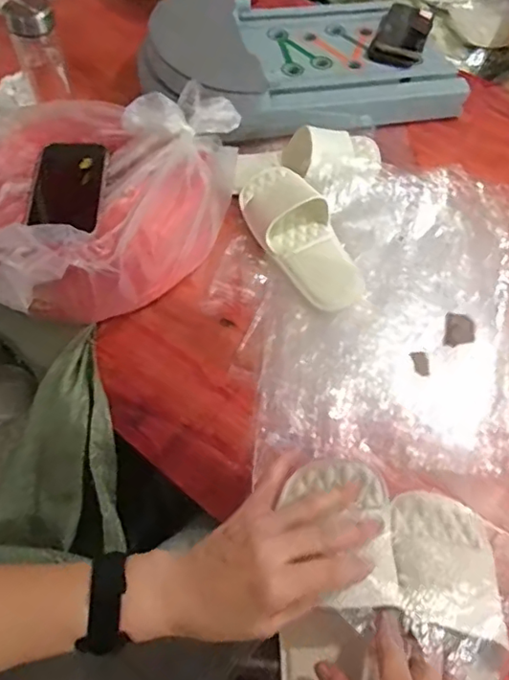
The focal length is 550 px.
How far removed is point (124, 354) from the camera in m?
0.687

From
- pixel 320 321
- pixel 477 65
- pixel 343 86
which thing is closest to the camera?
pixel 320 321

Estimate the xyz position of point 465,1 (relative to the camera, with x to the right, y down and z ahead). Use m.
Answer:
(0.451, -0.724, 1.126)

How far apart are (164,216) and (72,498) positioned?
0.322 meters

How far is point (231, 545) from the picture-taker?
1.379 ft

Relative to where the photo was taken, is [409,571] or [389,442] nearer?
[409,571]

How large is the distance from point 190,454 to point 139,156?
36.2cm

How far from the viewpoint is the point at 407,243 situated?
74.7cm

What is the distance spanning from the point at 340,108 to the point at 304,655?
0.733 metres

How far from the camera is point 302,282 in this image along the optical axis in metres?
0.714

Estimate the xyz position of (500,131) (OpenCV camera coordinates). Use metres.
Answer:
(0.415, -0.351, 0.902)

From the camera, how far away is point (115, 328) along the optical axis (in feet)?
2.269

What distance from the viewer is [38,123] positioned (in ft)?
2.209

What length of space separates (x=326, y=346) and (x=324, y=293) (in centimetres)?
7.7

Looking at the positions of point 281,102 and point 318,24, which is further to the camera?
point 318,24

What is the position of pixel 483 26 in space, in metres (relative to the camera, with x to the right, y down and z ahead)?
(0.475, -0.650, 1.094)

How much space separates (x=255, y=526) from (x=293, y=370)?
0.255 m

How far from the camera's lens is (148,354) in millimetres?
692

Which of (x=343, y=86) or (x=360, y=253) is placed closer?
(x=360, y=253)

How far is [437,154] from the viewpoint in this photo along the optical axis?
86.1cm

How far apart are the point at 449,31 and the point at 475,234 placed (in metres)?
0.636

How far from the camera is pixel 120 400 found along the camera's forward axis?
26.10 inches

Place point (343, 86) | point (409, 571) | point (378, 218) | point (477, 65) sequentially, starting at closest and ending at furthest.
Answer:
point (409, 571) → point (378, 218) → point (343, 86) → point (477, 65)
